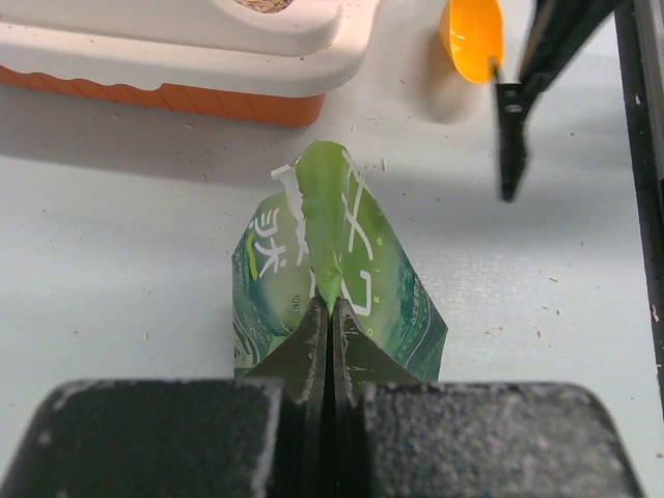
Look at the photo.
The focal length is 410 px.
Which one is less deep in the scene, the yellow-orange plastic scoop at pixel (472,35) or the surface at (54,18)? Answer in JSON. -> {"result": "surface at (54,18)"}
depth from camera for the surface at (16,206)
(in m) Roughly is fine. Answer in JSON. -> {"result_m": 0.35}
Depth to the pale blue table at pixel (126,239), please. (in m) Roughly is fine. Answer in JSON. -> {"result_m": 0.35}
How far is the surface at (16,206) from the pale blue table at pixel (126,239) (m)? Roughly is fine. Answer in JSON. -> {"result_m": 0.10}
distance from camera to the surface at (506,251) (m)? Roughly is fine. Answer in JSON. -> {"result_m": 0.36}
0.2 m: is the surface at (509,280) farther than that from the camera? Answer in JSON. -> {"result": true}
